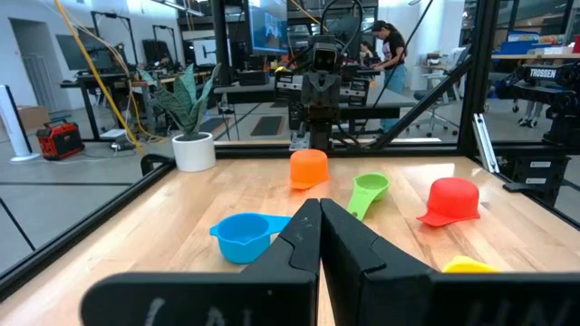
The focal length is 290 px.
Prompt: How far is the point at <370, 263> from where the picture was taken?
Response: About 2.4 inches

Prompt: How far from the camera would you say the point at <236, 95> is?
Response: About 47.1 inches

Prompt: distance camera the point at <526, 14>
Response: About 169.9 inches

Prompt: Guess how far the point at <430, 23> is from the lens.
Response: About 177.5 inches

Prompt: What's the distance from my viewpoint to the point at <556, 119>?
Response: About 28.2 inches

